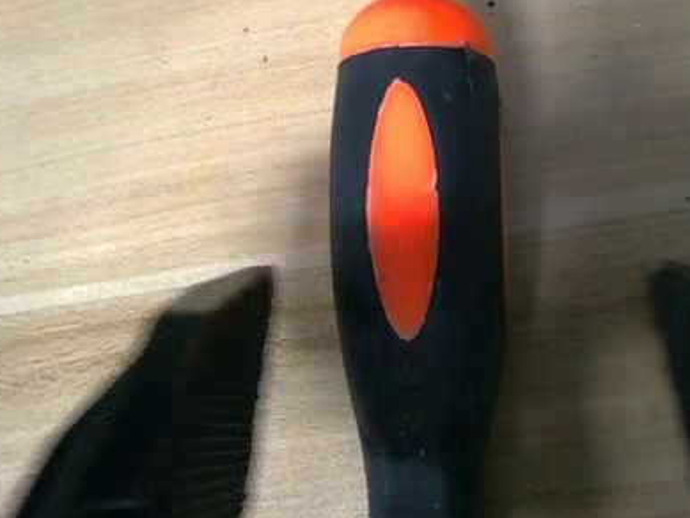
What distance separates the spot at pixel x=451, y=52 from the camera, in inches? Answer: 4.0 in
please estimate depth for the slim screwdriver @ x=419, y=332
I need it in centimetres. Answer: 9.3 cm
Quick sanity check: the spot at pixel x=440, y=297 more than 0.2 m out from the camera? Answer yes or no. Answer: no
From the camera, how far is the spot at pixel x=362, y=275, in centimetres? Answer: 9.8 cm
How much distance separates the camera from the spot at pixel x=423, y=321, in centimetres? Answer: 9.3 cm
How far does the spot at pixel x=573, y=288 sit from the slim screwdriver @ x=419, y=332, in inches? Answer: 1.2 in
